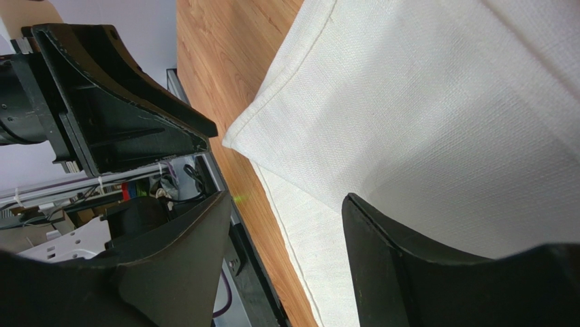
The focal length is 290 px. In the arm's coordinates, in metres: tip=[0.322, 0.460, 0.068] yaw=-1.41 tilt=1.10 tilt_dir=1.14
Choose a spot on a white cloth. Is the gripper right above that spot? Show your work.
White cloth: at (413, 110)
Spot straight below the gripper: (359, 174)
Offset right in the picture ≈ 0.031 m
Offset up in the picture ≈ 0.044 m
Picture right, in the arm's axes = (cos(yaw), sin(yaw)) = (cos(-1.41), sin(-1.41)) = (0.160, -0.987)
Picture up, in the arm's axes = (-sin(yaw), cos(yaw)) = (0.987, 0.160)
Move = offset right × picture right + offset up × picture up = 0.031 × (0.160, -0.987) + 0.044 × (0.987, 0.160) = (0.048, -0.024) m
New position = tip + move = (0.322, 0.460) + (0.048, -0.024) = (0.370, 0.436) m
Length of the move = √(0.048² + (-0.024)²) = 0.054 m
Lined up (within 0.02 m)? 0.054 ≥ 0.02, so no
